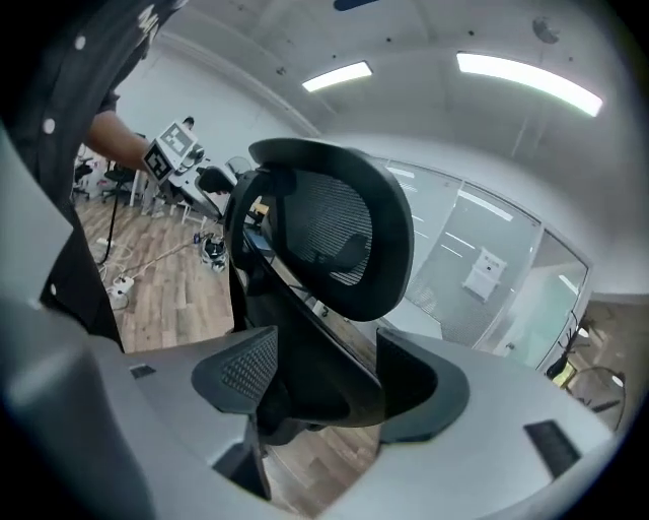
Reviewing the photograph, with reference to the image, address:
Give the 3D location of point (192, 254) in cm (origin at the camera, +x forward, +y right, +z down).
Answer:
(140.4, -150.5, -3.8)

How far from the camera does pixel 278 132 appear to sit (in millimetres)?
2623

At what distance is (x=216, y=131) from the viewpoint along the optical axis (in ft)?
6.663

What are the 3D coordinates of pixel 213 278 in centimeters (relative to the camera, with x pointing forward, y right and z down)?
(132.2, -112.1, 20.9)

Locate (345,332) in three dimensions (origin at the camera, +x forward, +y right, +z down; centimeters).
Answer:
(178.1, 24.1, 92.7)

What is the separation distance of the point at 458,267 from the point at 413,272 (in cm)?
51.2

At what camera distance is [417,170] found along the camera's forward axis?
164.2 centimetres

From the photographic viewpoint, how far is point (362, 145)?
7.018ft

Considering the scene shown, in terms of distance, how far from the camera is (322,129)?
274.2cm

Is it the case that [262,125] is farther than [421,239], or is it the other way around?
[262,125]

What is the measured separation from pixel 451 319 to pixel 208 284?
8.228 ft

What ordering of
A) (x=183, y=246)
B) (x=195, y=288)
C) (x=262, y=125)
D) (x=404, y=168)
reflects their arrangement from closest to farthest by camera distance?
1. (x=195, y=288)
2. (x=183, y=246)
3. (x=404, y=168)
4. (x=262, y=125)

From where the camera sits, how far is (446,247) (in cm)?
143.3

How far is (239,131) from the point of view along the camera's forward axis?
224.7 centimetres

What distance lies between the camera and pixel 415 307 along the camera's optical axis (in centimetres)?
155.6

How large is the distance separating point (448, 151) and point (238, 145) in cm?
350.0

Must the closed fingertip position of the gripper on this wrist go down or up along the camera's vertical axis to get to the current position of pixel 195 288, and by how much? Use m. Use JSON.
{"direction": "down", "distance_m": 0.219}

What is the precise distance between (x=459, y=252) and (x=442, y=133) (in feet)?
5.249

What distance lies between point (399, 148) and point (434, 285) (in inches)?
74.33

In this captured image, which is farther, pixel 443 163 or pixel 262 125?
pixel 262 125

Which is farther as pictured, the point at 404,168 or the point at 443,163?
the point at 404,168

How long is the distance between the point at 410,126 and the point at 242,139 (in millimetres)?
2977

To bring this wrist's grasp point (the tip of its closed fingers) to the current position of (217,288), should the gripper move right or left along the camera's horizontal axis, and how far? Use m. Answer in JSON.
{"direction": "left", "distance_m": 1.013}

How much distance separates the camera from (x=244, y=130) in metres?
2.285

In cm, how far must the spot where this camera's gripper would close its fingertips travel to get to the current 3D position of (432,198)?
205.7

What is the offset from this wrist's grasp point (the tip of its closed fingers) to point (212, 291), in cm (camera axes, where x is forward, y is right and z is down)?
(107.8, -101.8, 25.6)

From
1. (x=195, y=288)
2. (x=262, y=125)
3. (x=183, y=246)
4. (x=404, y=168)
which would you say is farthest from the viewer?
(x=262, y=125)
